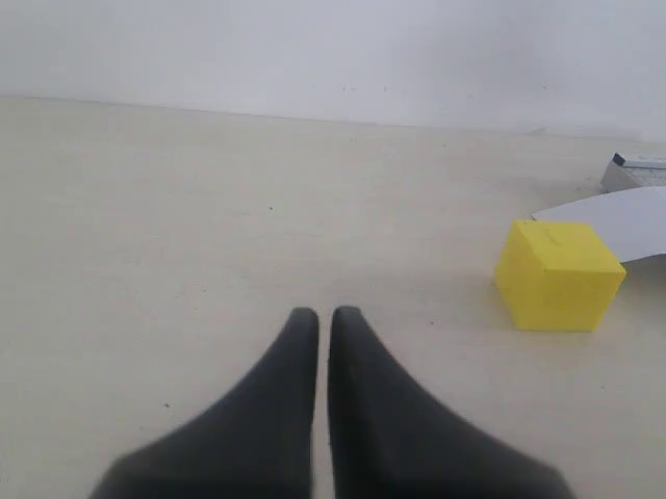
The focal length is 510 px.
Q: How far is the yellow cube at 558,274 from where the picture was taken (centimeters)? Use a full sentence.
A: From the viewpoint of this photo, the yellow cube at 558,274 is 35.6 cm away.
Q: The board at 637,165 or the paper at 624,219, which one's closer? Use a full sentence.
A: Between the paper at 624,219 and the board at 637,165, the one closer to the camera is the paper.
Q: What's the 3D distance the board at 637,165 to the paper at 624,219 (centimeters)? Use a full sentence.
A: The 3D distance between the board at 637,165 and the paper at 624,219 comes to 12.7 cm.
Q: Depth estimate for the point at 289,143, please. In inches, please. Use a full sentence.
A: Looking through the camera, the point at 289,143 is about 24.6 in away.
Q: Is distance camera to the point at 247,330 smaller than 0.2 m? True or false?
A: false
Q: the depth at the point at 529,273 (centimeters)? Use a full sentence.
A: The point at 529,273 sits 37.1 cm from the camera.
